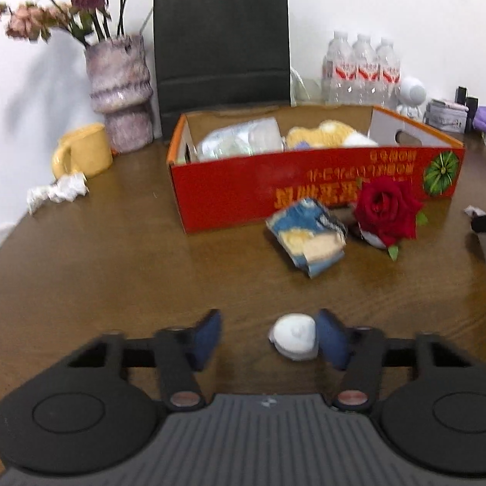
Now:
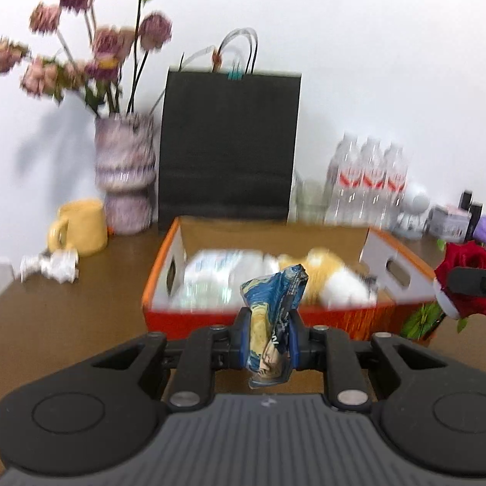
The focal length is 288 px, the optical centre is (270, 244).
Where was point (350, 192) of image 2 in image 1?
[347, 84]
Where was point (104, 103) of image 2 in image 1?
[92, 31]
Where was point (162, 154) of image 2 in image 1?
[157, 67]
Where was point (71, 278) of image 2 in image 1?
[82, 192]
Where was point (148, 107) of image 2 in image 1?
[137, 30]
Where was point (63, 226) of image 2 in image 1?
[66, 152]
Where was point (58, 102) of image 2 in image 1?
[46, 39]
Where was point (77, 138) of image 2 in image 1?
[66, 78]
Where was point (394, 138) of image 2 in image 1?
[384, 35]
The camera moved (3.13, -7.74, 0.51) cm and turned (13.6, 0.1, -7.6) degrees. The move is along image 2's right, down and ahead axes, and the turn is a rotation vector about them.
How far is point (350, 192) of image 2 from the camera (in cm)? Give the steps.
Match in image 1: (347, 84)
Lens distortion: too large to triangulate
Depth by eye ≈ 64.1 cm
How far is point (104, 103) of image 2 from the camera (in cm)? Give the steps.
Match in image 1: (92, 31)
Lens distortion: too large to triangulate
Depth by eye ≈ 43.8 cm
